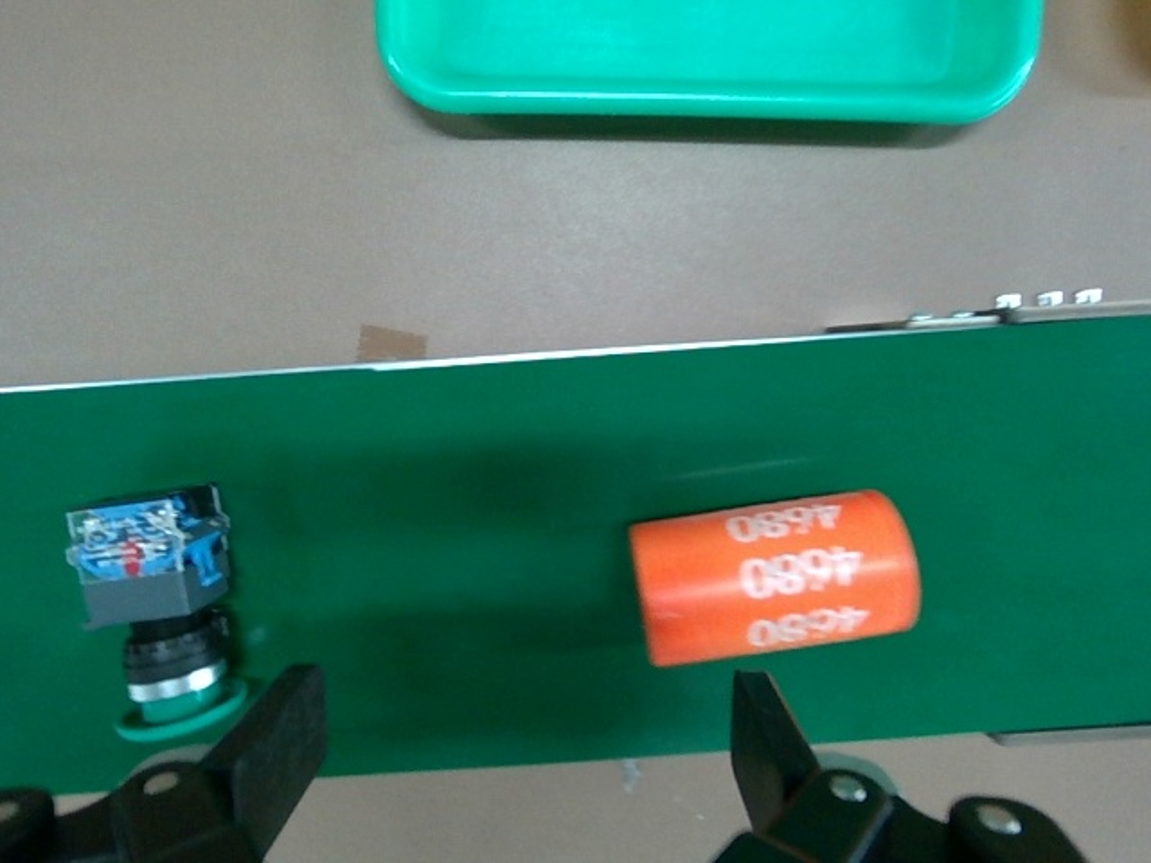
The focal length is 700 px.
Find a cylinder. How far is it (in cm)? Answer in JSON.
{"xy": [772, 578], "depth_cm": 21.1}
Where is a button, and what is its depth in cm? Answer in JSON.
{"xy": [160, 596], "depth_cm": 21.9}
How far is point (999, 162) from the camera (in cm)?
29.4
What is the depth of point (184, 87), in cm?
28.6
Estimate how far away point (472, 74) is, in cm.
28.2
